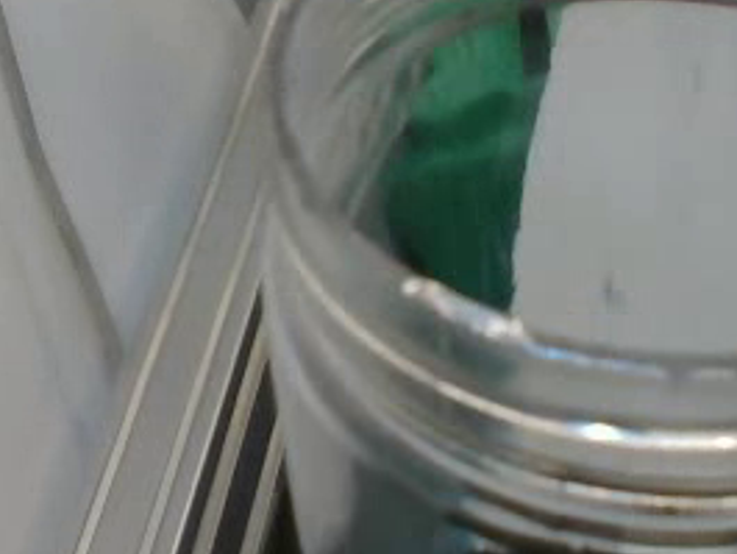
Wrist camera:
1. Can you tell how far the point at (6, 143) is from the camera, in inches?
28.8 inches
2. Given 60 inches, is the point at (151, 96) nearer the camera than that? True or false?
true
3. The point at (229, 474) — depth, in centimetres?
67.4 centimetres
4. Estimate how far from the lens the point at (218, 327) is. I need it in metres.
0.720 metres
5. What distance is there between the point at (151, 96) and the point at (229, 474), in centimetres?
25.2 centimetres
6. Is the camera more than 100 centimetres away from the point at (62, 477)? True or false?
false
